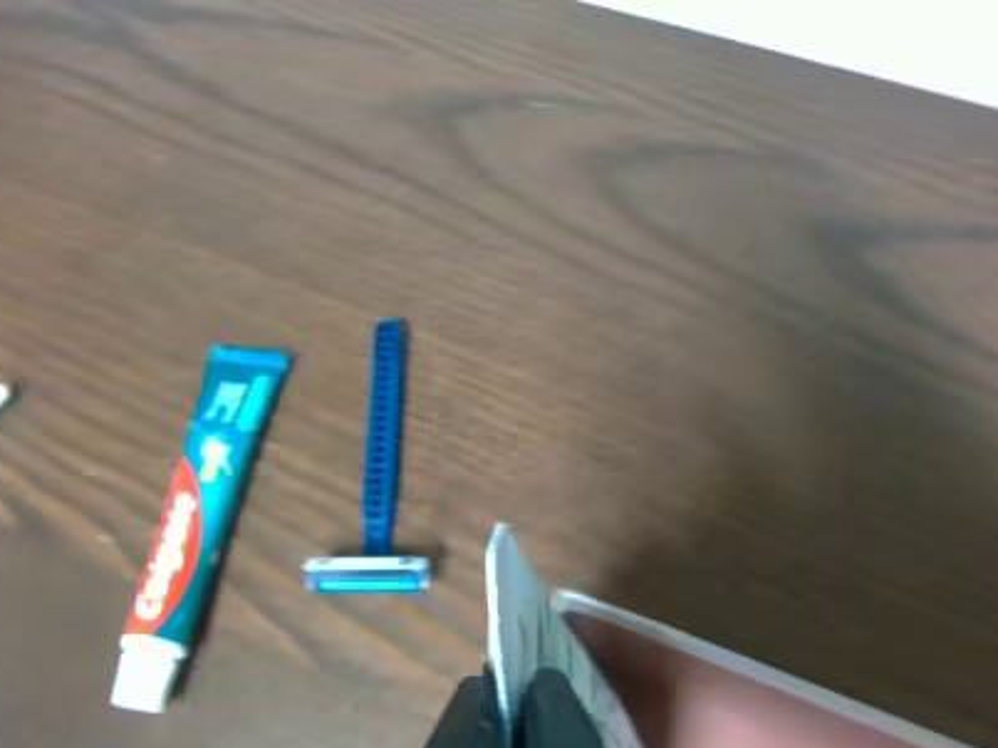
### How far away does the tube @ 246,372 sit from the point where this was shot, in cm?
32.9 cm

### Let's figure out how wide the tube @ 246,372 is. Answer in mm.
24 mm

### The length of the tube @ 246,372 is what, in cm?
14.5 cm

